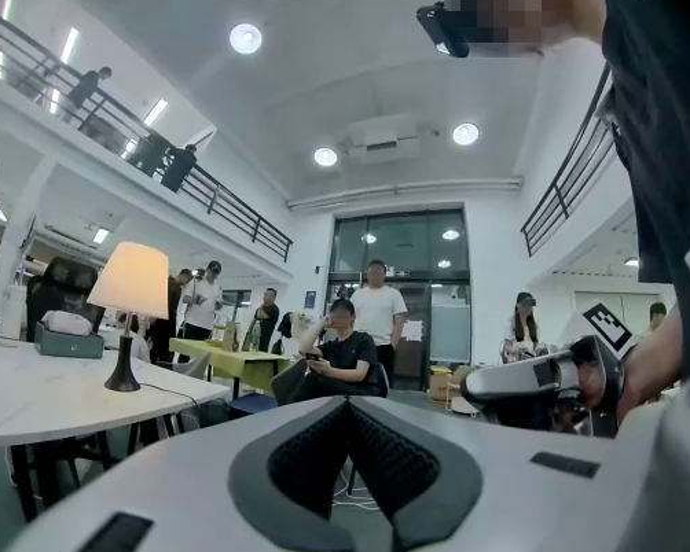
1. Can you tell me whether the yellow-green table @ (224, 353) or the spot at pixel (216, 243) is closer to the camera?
yellow-green table @ (224, 353)
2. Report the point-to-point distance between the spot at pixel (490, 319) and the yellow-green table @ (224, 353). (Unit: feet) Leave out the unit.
15.0
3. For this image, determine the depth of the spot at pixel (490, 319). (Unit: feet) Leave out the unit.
12.2
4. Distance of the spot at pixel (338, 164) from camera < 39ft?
yes
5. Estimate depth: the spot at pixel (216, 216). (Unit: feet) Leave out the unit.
11.9
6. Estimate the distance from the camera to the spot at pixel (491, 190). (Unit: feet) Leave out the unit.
14.4
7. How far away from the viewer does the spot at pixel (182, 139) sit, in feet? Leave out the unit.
12.4
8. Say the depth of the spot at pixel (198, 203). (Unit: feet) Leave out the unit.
10.8
